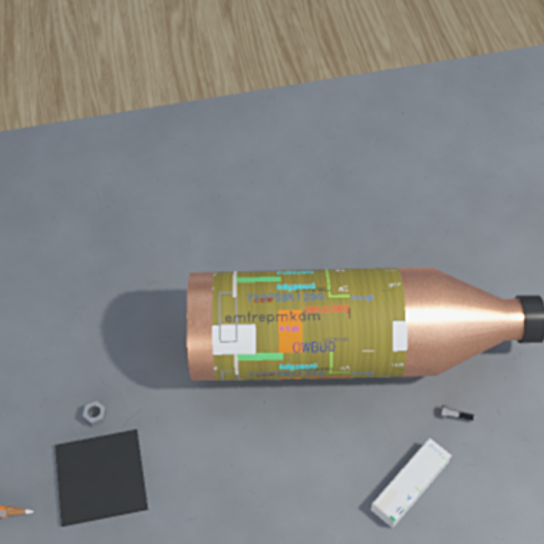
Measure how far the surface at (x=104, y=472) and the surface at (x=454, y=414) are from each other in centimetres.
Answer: 21.7
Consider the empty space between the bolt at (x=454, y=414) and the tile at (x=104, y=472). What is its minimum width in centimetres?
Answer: 18.6
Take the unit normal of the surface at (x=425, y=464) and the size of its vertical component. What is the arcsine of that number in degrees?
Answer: 90
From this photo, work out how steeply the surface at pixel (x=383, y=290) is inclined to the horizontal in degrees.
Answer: 4
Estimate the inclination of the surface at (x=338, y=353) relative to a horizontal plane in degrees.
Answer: 63
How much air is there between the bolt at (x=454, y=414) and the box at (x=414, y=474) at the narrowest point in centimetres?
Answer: 2.0
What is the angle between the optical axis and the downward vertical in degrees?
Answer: 33
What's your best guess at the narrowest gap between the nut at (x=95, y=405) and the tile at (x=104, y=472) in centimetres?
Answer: 0.8
